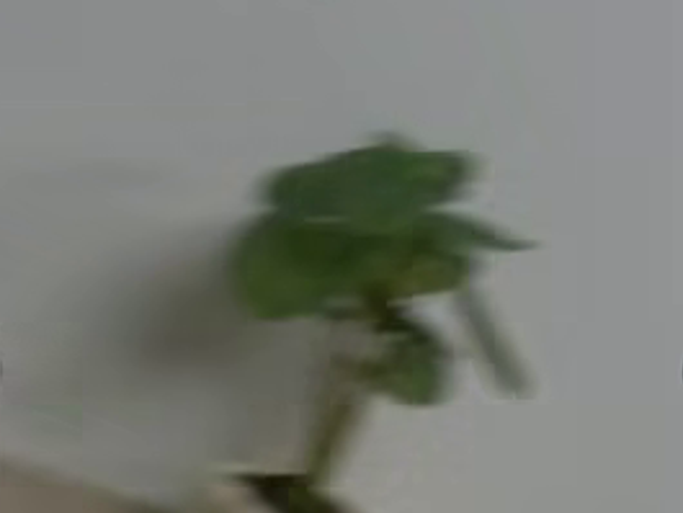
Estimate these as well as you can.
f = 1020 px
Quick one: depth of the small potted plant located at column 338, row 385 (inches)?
20.7
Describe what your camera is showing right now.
A blurry view of a small leafy plant with a thin stem in front of a plain grey surface, with a soft shadow to its left.
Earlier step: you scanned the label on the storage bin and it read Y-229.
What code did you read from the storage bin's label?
The storage bin's label read Y-229.
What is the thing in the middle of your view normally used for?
Decoration
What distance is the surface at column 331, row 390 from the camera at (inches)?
20.8
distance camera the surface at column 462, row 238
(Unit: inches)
20.3
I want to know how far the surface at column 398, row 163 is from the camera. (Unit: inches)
19.0
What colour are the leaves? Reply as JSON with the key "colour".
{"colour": "green"}
